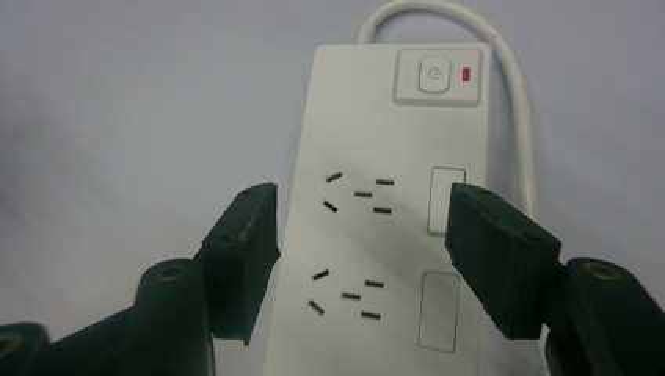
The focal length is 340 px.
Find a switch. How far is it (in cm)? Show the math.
Location: (436, 223)
Edge pixels: (443, 236), (449, 169)
Size in pixels = sqrt((449 - 443)**2 + (236 - 169)**2) = 67 px
True size ~ 2.8 cm
Distance = focal length * true size / size in pixels = 340 * 2.8 / 67 = 14.2 cm
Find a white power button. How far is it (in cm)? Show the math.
Location: (435, 65)
Edge pixels: (419, 74), (449, 74)
Size in pixels = 449 - 419 = 30 px
True size ~ 1.3 cm
Distance = focal length * true size / size in pixels = 340 * 1.3 / 30 = 14.7 cm
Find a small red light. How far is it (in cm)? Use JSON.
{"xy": [468, 69], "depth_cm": 15.2}
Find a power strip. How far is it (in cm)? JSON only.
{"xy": [377, 312], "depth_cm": 13.6}
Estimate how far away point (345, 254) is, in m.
0.144
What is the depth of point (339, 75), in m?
0.167
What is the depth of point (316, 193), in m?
0.154
